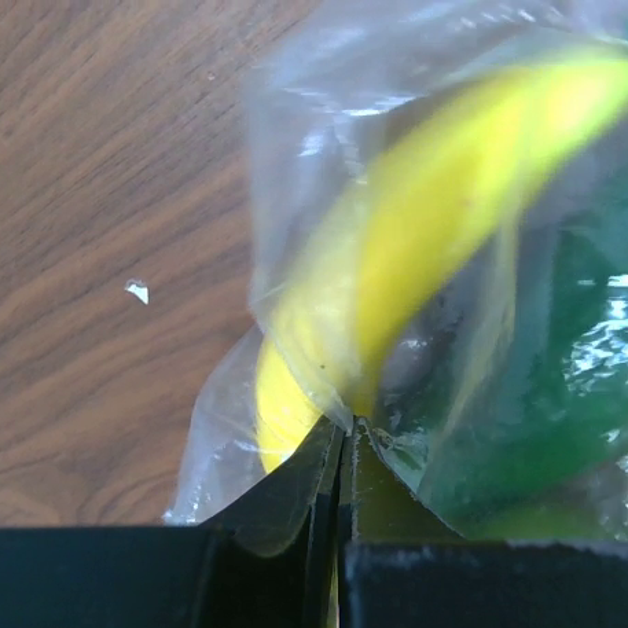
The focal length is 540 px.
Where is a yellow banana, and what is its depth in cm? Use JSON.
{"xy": [466, 172], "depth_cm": 14.4}
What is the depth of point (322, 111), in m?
0.146
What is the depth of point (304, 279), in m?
0.167
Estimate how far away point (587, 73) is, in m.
0.128
